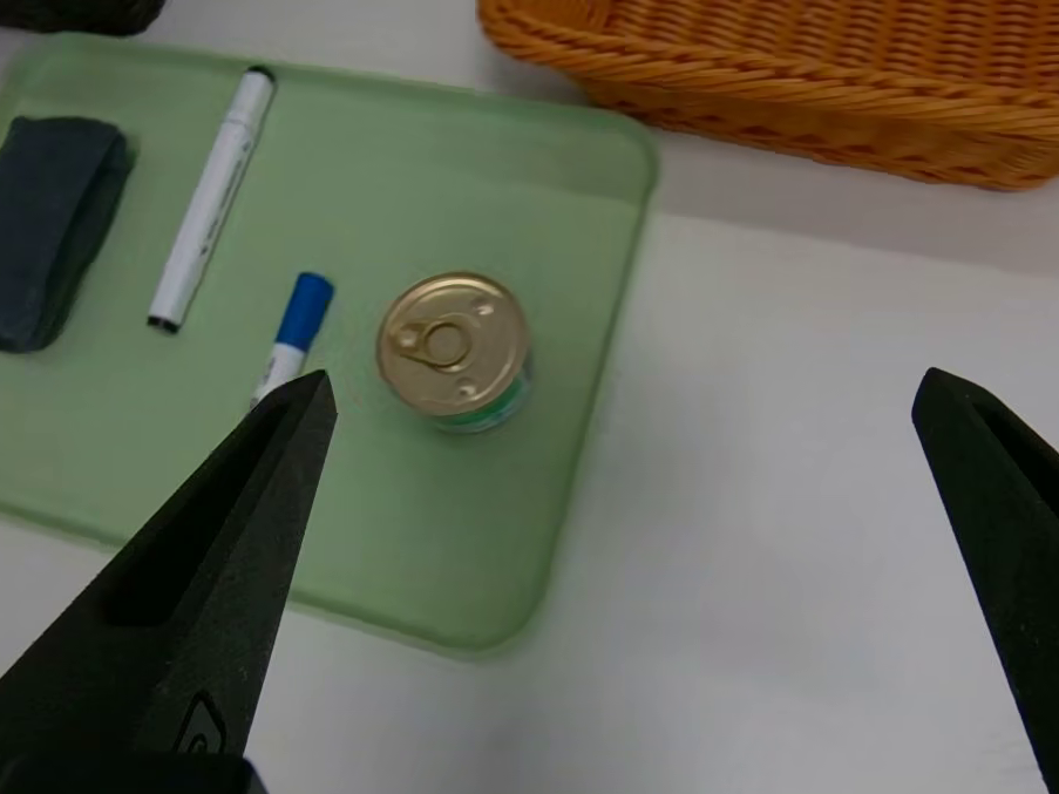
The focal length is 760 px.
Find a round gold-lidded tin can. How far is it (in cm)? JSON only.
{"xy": [453, 332], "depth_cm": 32.8}
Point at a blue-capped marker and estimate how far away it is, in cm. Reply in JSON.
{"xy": [312, 289], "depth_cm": 36.5}
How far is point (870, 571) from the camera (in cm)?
31.5
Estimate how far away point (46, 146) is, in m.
0.383
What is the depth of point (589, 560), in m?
0.330
